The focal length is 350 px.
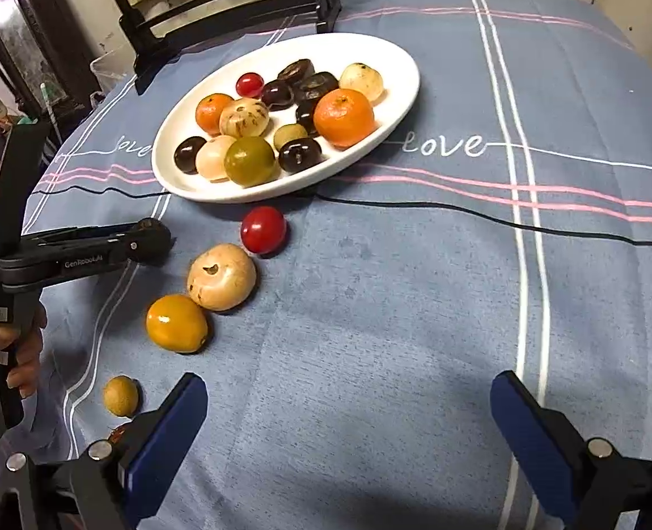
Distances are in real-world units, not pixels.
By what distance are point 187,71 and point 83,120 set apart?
3.723 ft

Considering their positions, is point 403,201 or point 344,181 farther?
point 344,181

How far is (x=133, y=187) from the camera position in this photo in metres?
0.34

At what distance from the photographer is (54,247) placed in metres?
0.16

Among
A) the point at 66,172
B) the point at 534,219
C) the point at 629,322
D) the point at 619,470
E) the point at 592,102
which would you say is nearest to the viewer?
the point at 619,470

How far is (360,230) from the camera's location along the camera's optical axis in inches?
8.87

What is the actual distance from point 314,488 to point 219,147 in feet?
0.82

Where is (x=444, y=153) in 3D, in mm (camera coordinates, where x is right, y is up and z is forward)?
(88, 84, 241)

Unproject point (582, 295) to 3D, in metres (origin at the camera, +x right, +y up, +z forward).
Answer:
(0.145, -0.016, 0.158)

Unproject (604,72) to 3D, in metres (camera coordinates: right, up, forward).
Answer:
(0.288, 0.211, 0.238)

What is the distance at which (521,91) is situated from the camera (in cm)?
25.0

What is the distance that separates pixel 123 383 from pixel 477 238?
0.822 ft

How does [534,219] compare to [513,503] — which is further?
[534,219]

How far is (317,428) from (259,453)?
1.45 inches

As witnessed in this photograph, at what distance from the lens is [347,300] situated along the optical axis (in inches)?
8.03

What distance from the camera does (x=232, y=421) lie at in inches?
7.19

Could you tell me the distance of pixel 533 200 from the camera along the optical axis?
0.20 m

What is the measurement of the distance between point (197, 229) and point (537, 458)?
0.27 meters

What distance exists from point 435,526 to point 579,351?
117 mm

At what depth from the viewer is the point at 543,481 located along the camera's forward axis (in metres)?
0.06

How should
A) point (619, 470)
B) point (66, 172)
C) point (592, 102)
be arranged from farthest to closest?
point (66, 172)
point (592, 102)
point (619, 470)

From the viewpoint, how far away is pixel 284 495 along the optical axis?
15.4cm

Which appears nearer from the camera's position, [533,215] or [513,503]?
[513,503]
